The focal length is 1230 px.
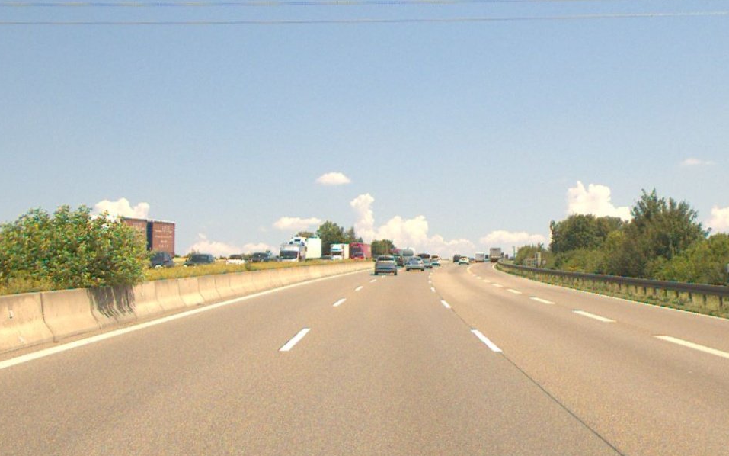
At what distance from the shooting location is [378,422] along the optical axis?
37.5 ft

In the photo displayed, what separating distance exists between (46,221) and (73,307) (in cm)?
262

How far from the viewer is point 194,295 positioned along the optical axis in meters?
37.7

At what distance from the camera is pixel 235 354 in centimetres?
1913

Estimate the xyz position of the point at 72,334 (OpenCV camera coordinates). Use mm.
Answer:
(-5346, 1860, 22708)

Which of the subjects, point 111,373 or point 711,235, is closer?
point 111,373

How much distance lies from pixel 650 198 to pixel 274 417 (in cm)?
6376

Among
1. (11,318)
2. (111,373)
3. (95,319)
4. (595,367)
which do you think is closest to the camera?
(111,373)

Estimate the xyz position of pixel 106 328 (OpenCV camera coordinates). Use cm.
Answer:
(-529, 197, 2537)

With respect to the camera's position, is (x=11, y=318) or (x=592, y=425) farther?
(x=11, y=318)

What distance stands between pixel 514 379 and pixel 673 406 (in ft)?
10.2

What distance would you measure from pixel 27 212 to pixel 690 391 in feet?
51.9

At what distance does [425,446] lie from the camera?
9.96 m

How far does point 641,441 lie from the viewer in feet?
33.8

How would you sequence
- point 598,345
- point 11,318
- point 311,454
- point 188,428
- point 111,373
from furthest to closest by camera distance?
1. point 598,345
2. point 11,318
3. point 111,373
4. point 188,428
5. point 311,454

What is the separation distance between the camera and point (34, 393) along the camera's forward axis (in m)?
13.6

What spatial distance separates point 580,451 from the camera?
9780 millimetres

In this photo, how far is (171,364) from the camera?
17.3m

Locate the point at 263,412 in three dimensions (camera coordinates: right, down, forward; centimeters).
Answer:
(-98, 173, 1212)

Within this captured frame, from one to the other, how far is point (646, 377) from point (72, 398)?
757cm

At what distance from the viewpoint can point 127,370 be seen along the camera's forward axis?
643 inches

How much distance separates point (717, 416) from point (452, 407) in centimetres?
265

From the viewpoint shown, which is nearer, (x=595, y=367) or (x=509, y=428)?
(x=509, y=428)
